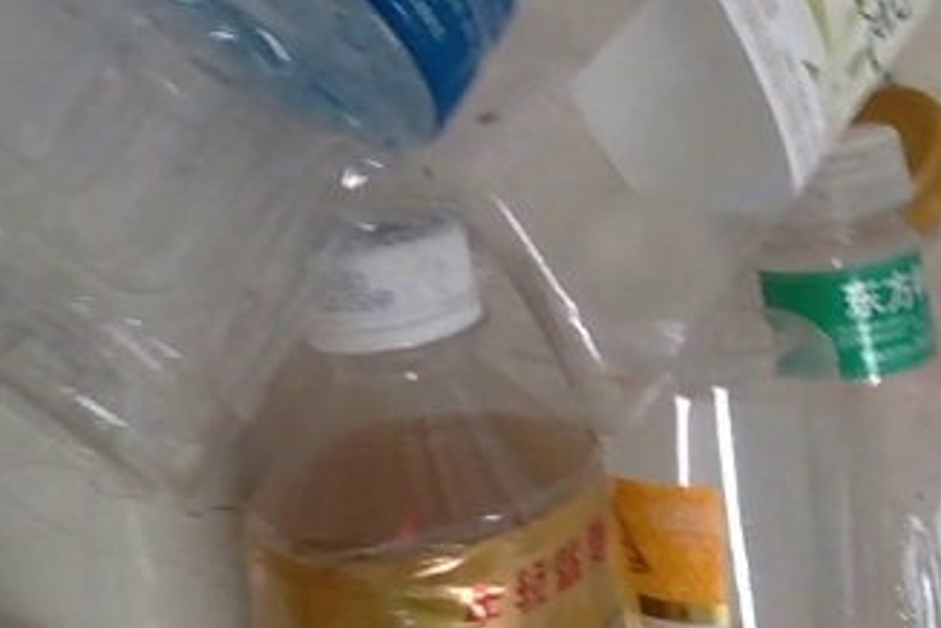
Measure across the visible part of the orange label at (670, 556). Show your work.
True size ≈ 2.7 cm
Edge pixels: (670, 485), (670, 617)
Size in the image = 617 - 485 = 132 px
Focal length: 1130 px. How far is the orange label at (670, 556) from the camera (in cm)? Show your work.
Distance = focal length × true size / size in the image = 1130 × 2.7 / 132 = 23.1 cm
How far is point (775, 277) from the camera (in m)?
0.279
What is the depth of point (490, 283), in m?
0.201
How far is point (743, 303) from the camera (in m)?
0.286
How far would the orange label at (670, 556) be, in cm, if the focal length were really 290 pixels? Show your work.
Distance = focal length × true size / size in the image = 290 × 2.7 / 132 = 5.9 cm
